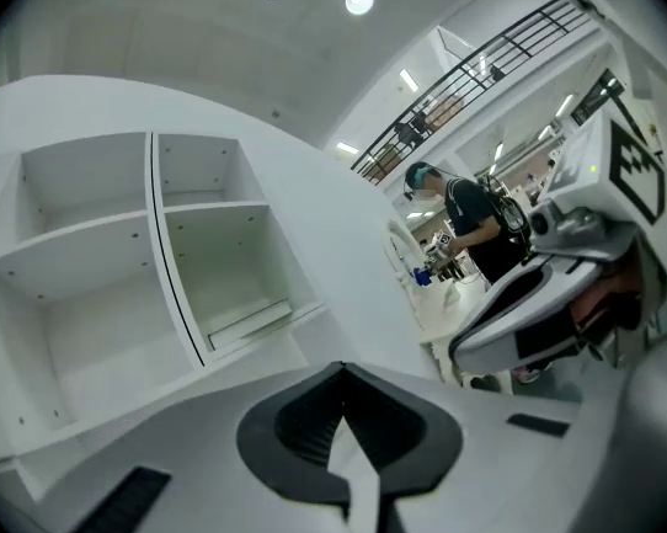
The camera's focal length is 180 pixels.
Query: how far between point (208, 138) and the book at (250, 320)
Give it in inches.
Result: 22.8
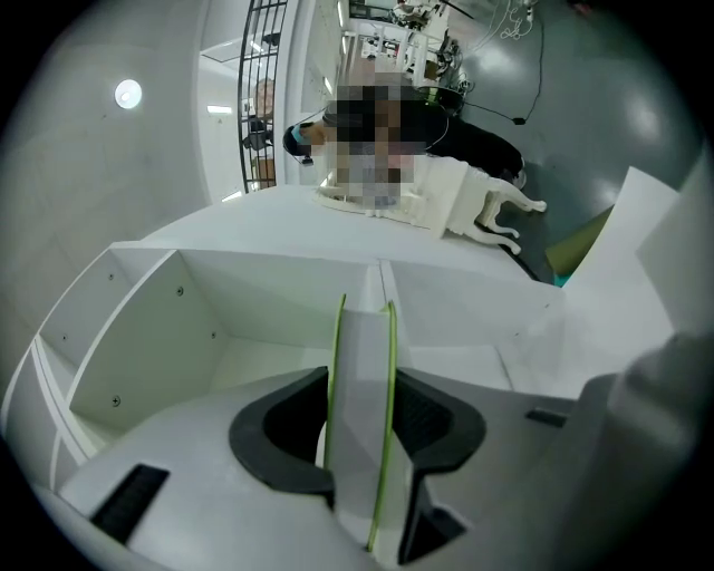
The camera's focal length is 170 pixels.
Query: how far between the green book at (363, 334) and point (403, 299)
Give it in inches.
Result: 7.4
